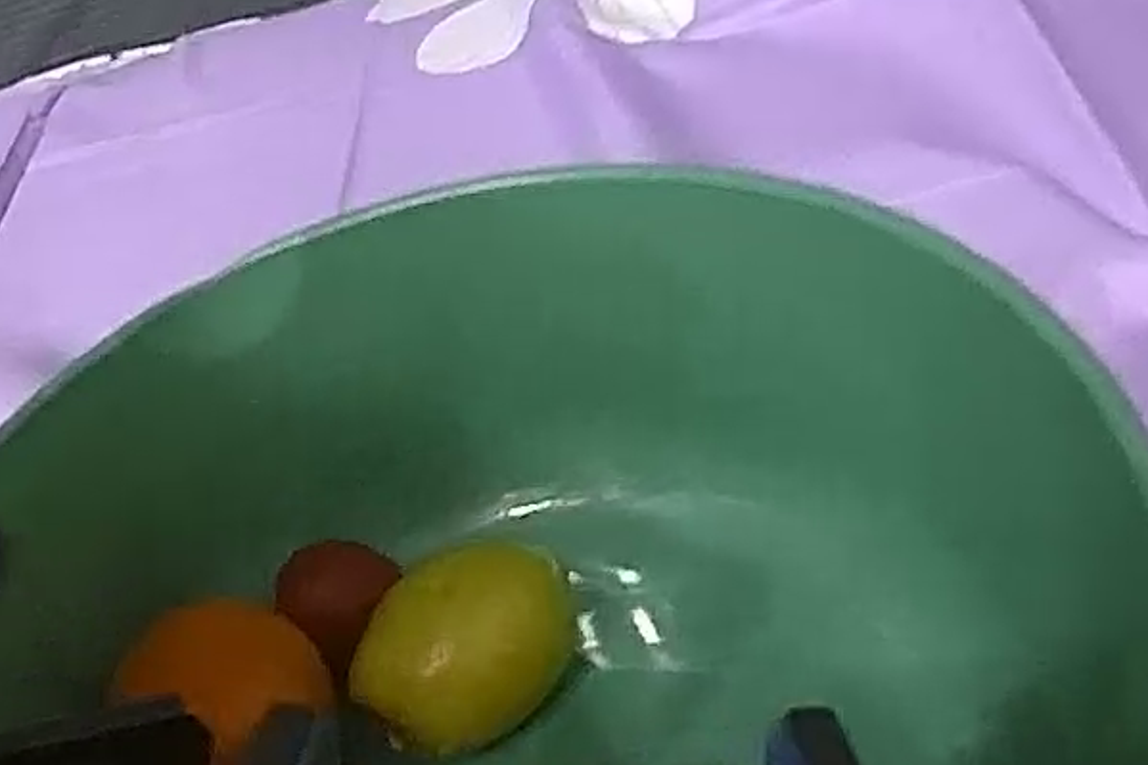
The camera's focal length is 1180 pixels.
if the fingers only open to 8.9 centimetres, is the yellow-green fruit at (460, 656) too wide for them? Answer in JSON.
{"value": false}
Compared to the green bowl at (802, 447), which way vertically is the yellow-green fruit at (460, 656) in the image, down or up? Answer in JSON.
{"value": "down"}
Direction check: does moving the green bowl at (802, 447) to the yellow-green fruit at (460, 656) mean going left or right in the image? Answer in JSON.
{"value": "left"}
